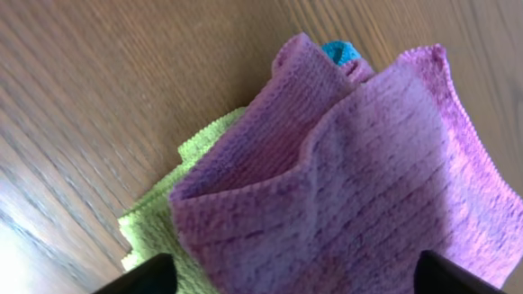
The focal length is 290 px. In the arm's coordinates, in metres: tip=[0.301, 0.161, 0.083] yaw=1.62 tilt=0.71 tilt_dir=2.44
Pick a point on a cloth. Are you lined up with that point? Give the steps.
Cloth: pixel (147, 228)
Spot straight below the gripper: (210, 222)
Offset right in the image: about -0.036 m
Offset up in the image: about 0.004 m
Image right, in the arm's axes = (cos(yaw), sin(yaw)) = (cos(1.62), sin(1.62)) = (-0.049, 0.999)
Image up, in the arm's axes = (-sin(yaw), cos(yaw)) = (-0.999, -0.049)
Move = offset right * image right + offset up * image up = -0.036 * (-0.049, 0.999) + 0.004 * (-0.999, -0.049) = (-0.002, -0.036) m
New position = tip + move = (0.301, 0.161) + (-0.002, -0.036) = (0.299, 0.125) m
Distance to move = sqrt((-0.002)^2 + (-0.036)^2) = 0.036 m
Lined up (within 0.02 m)? 0.036 >= 0.02, so no
